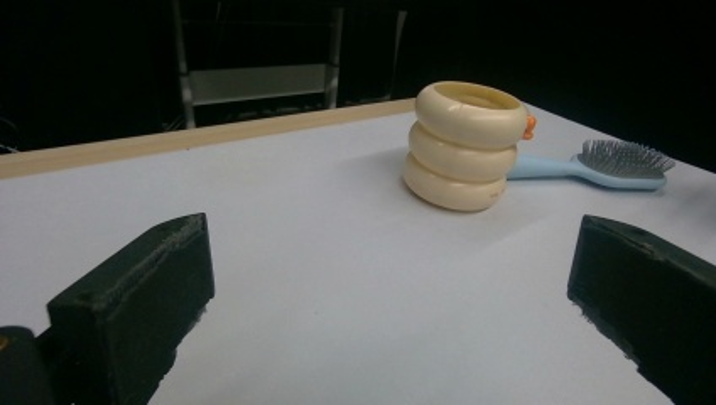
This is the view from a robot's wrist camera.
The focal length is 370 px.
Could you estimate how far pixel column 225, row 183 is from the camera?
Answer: about 34.2 cm
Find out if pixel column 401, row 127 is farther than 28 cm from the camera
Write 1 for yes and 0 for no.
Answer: 1
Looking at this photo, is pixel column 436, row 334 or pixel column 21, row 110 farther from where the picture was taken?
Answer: pixel column 21, row 110
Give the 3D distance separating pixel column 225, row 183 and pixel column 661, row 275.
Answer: about 33.0 cm
